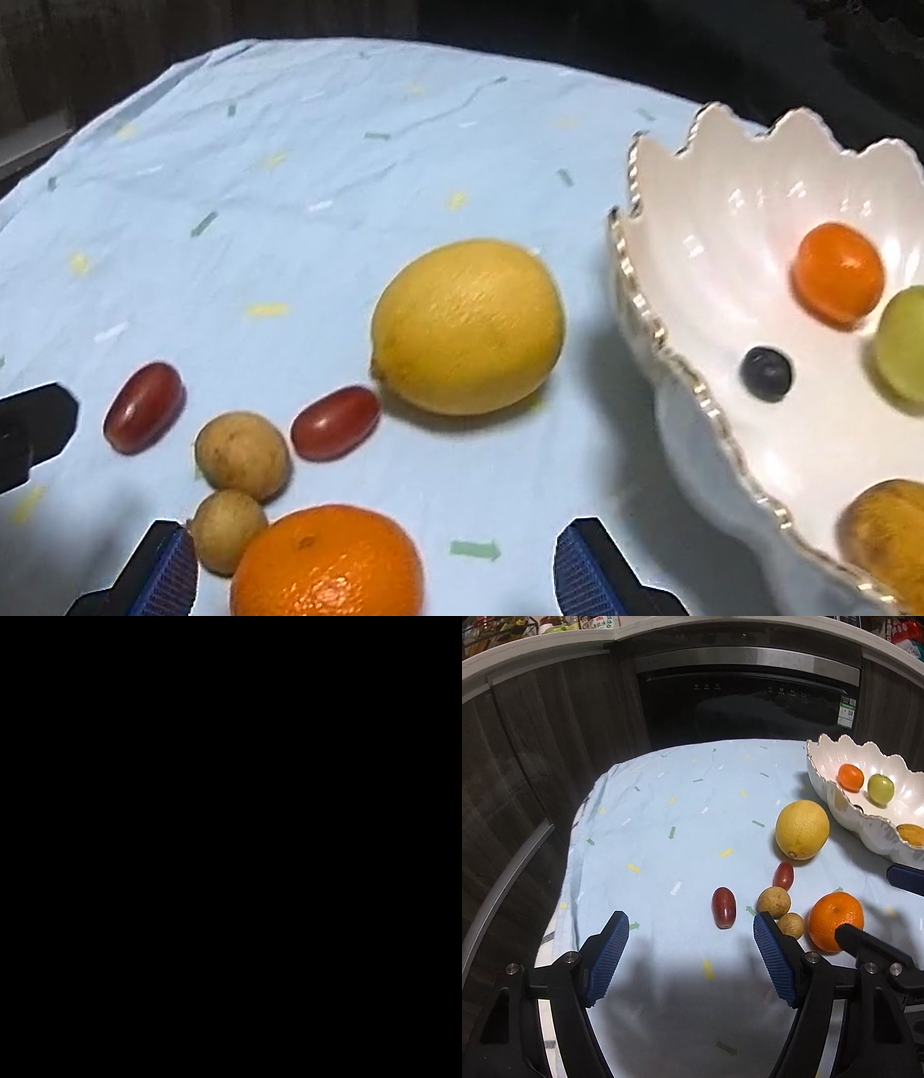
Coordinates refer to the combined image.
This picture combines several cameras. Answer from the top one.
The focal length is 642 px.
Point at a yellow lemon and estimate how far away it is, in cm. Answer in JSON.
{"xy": [466, 328], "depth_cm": 18.0}
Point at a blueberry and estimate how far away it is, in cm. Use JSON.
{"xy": [767, 370], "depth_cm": 20.0}
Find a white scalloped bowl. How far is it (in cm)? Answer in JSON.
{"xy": [697, 432], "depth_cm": 13.1}
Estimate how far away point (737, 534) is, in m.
0.141
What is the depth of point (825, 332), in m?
0.229
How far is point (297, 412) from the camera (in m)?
0.209
